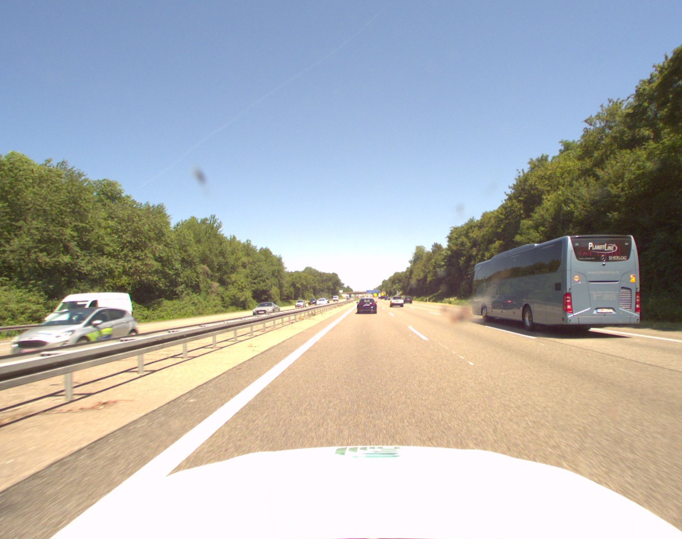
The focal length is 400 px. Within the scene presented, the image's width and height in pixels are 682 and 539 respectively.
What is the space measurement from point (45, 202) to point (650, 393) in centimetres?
4356

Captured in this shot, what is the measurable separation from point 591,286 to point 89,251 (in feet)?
155

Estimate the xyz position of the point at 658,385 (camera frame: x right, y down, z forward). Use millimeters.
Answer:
(4998, 1806, 5947)

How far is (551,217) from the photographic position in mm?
36015

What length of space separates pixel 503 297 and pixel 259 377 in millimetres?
14744

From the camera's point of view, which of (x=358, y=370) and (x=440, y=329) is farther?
(x=440, y=329)

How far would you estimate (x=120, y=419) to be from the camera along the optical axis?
5043 millimetres

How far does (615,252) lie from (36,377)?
13896 mm

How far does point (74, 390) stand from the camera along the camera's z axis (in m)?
6.67

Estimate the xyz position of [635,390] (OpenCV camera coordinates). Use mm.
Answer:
(4399, 1789, 5673)

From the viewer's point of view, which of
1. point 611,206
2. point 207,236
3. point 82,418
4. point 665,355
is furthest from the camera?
point 207,236

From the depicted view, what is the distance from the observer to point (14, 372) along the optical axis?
17.0ft

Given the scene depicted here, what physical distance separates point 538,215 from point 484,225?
1254 inches

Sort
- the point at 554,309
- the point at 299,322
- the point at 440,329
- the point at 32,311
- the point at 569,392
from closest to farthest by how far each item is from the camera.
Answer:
the point at 569,392
the point at 554,309
the point at 440,329
the point at 299,322
the point at 32,311

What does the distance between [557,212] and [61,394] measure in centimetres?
3927

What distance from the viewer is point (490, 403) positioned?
17.6 feet

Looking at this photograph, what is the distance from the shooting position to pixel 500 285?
19.5m

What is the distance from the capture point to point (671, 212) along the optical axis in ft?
71.7

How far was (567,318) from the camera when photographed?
1279 cm

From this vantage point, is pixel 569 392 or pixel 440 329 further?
pixel 440 329

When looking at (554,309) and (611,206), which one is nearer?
(554,309)

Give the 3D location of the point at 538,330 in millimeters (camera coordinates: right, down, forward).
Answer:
(7839, 2415, 15405)

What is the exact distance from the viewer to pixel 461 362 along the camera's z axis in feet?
27.7
